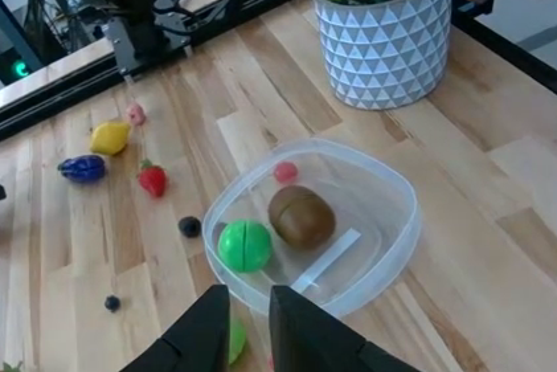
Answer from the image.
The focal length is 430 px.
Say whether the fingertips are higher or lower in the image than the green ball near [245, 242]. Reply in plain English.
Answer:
The fingertips are lower in the image.
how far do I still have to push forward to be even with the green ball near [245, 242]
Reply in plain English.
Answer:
Only counting the approach direction, the green ball near [245, 242] is forward of the fingertip plane by 253 millimeters.
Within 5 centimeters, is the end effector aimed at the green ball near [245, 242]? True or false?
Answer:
false
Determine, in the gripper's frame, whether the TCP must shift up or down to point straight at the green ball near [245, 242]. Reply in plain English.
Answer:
In the tool frame, pointing straight at the green ball near [245, 242] requires the gripper to move down.
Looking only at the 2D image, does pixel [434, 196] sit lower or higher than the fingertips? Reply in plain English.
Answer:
In the 2D image, pixel [434, 196] appears higher than the fingertips.
